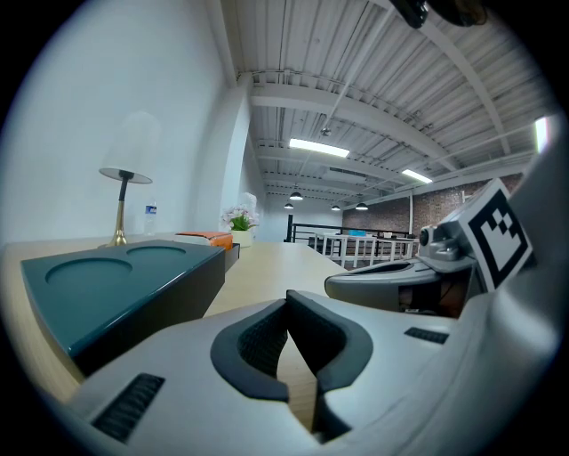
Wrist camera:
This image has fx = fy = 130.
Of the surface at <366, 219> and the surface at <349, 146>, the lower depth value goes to the surface at <349, 146>.
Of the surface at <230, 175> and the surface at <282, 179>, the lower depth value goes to the surface at <230, 175>.
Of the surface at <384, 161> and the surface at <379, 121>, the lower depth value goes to the surface at <379, 121>.
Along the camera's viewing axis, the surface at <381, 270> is twelve centimetres out.
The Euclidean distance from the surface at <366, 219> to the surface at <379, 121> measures four hundred centimetres.
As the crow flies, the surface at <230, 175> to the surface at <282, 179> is three hundred eighteen centimetres.
